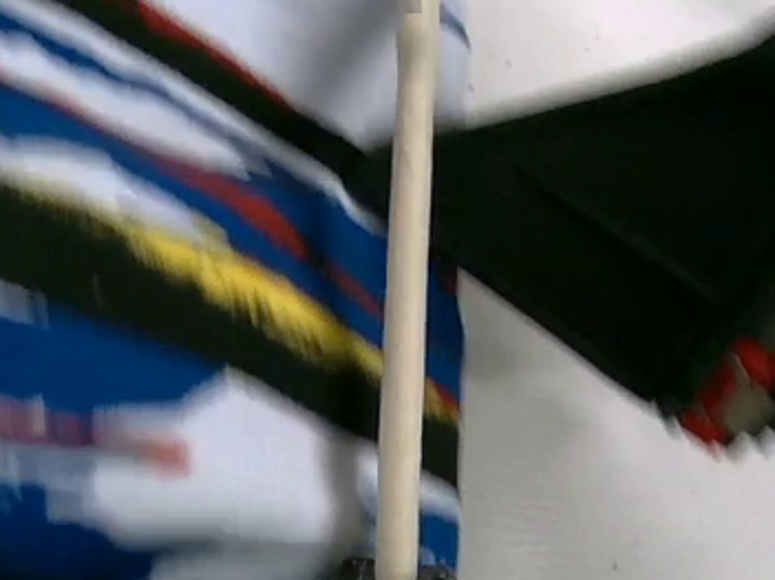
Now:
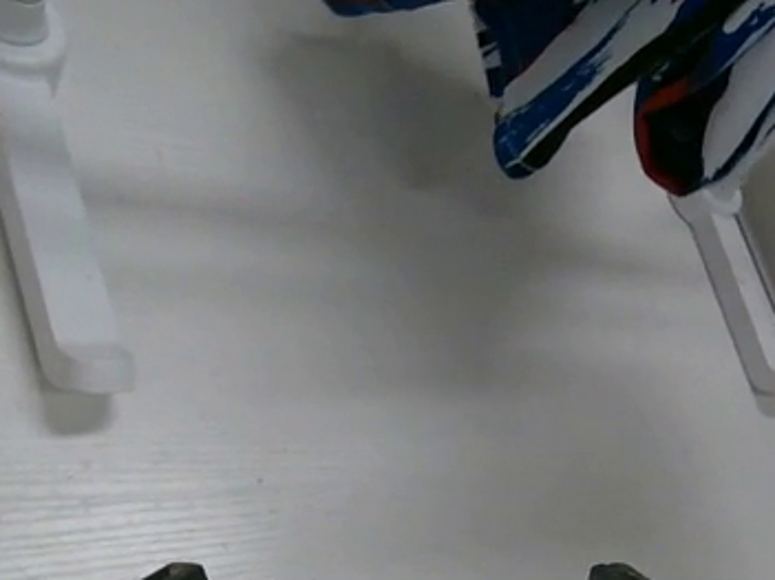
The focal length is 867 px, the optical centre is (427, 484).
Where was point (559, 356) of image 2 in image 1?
out of view
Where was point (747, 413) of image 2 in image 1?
out of view
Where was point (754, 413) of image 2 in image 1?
out of view
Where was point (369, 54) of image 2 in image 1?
out of view
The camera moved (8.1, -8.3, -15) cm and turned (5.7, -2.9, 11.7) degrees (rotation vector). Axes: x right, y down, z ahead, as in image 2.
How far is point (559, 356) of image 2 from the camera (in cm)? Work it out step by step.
Same point in image 1: out of view, so can't triangulate
Estimated depth ≈ 54.4 cm
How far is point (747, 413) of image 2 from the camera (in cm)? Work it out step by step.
Same point in image 1: out of view, so can't triangulate
Estimated depth ≈ 63.6 cm
